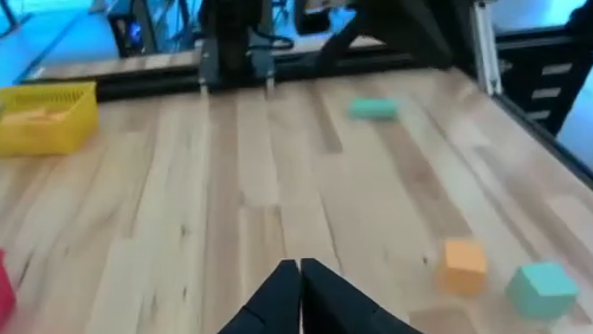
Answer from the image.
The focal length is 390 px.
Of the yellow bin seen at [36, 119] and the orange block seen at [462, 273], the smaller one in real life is the orange block.
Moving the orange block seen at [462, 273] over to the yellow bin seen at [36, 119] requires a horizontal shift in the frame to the left.
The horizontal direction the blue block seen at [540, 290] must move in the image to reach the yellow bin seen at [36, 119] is left.
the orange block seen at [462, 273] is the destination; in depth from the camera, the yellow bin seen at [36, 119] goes closer
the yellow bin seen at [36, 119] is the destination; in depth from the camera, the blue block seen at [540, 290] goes farther
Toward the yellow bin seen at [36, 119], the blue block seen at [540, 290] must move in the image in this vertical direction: up.
